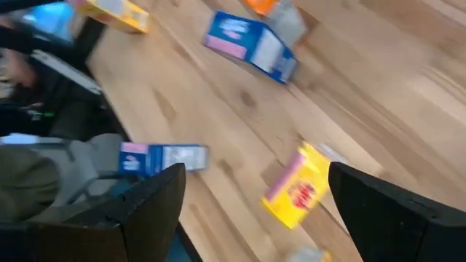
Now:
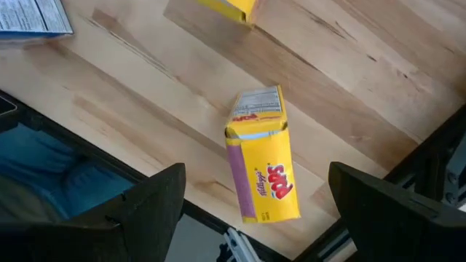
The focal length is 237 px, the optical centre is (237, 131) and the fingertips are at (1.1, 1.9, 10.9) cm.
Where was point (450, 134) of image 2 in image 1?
out of view
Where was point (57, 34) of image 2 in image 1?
[198, 170]
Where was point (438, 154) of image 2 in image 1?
out of view
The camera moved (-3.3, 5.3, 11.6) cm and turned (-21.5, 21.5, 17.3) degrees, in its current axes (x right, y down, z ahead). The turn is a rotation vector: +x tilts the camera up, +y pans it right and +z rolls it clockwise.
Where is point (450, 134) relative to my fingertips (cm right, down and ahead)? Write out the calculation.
Same point in image 1: out of view, so can't triangulate
Depth by eye ≈ 24.2 cm
Right of the camera ≈ 22.0 cm
Down from the camera ≈ 0.3 cm
Offset = (right, down, depth) - fingertips = (22.0, 0.3, 24.2) - (1.1, 1.9, 10.9) = (20.9, -1.6, 13.3) cm
Would the fingertips close on that exact spot? no
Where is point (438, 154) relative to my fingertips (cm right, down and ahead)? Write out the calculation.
Same point in image 1: out of view, so can't triangulate
Depth by eye ≈ 24.3 cm
Right of the camera ≈ 20.9 cm
Down from the camera ≈ 2.4 cm
Offset = (right, down, depth) - fingertips = (20.9, 2.4, 24.3) - (1.1, 1.9, 10.9) = (19.8, 0.5, 13.4) cm
Would the fingertips close on that exact spot? no
